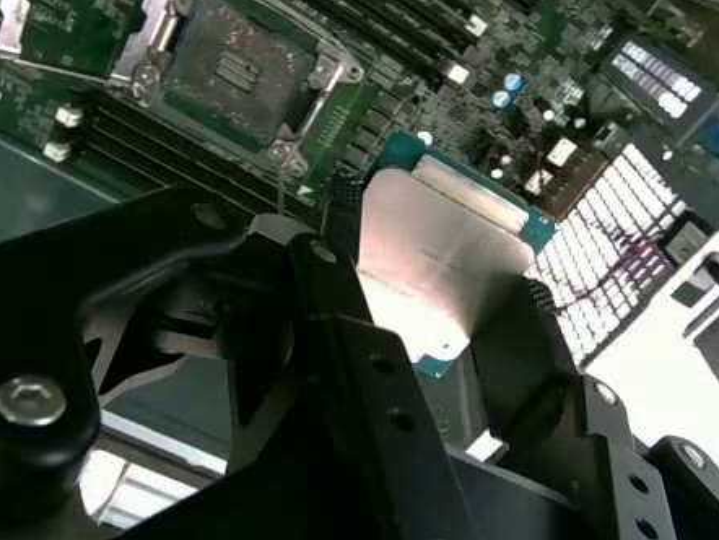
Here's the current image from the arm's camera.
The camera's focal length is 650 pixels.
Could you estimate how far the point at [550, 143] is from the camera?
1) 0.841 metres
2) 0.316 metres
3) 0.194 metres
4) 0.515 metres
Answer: 2
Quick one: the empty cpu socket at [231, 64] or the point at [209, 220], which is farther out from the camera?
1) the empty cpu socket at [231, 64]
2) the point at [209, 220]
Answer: 1
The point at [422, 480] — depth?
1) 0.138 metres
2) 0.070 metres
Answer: 2
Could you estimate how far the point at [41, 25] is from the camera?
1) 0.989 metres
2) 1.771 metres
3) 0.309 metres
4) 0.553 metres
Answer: 3
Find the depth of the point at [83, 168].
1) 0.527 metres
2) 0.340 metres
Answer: 2
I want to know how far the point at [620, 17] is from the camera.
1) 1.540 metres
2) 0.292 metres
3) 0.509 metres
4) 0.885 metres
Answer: 2
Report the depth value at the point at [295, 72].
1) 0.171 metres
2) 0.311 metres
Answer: 2
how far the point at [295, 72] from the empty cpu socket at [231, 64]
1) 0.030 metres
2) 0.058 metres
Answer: 1
